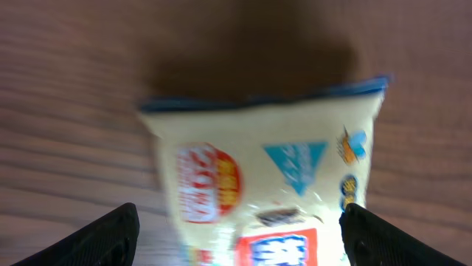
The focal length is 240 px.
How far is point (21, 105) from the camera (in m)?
0.137
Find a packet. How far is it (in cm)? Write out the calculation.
Location: (264, 159)
Endpoints: (166, 190), (368, 170)
Size in the image = √((368 − 166)² + (190 − 170)²) = 203 px
Physical size ≈ 11.8 cm
Distance from the camera = focal length × physical size ÷ size in the image = 240 × 11.8 ÷ 203 = 14.0 cm
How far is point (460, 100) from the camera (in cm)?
17.9
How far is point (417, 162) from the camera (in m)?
0.176
